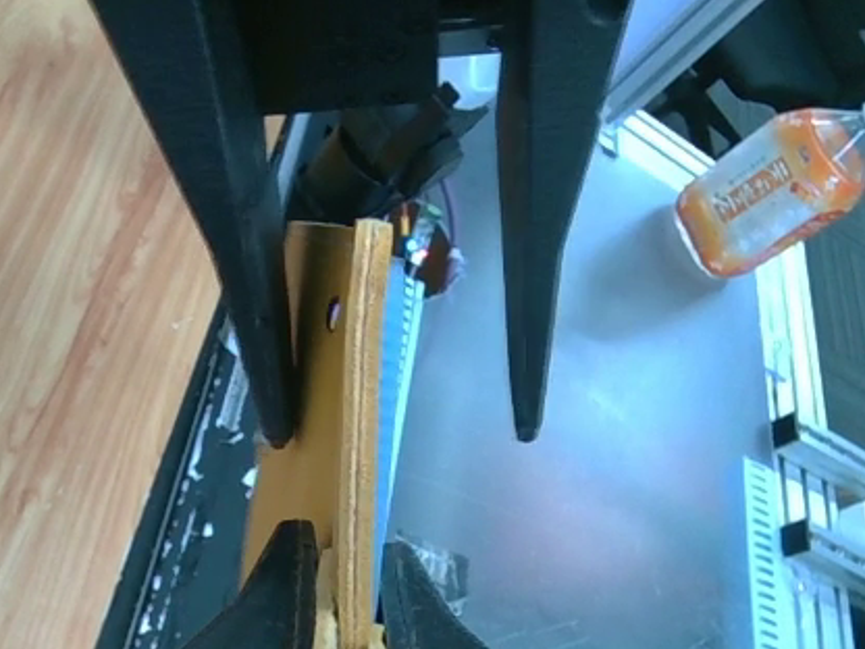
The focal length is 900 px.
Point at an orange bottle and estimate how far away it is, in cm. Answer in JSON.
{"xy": [782, 186], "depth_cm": 77.5}
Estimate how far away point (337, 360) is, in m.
0.151
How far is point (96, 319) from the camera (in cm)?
51.4
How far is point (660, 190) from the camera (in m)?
0.890
